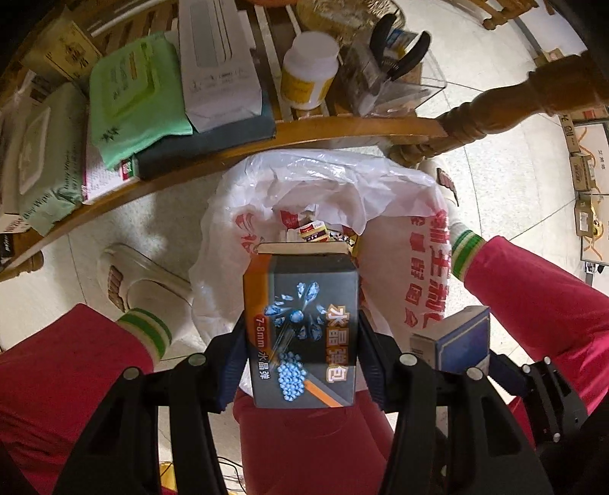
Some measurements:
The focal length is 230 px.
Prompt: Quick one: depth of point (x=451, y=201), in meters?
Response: Around 0.346 m.

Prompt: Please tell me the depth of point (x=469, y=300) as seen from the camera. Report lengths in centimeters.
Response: Around 50.9 cm.

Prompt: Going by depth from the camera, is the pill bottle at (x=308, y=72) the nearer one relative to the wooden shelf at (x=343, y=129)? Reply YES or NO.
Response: YES.

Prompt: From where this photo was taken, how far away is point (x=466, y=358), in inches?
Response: Around 3.9 in.

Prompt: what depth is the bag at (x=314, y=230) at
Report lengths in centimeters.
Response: Around 36.6 cm.

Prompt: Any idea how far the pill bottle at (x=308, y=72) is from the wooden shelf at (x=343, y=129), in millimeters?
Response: Around 87 mm.

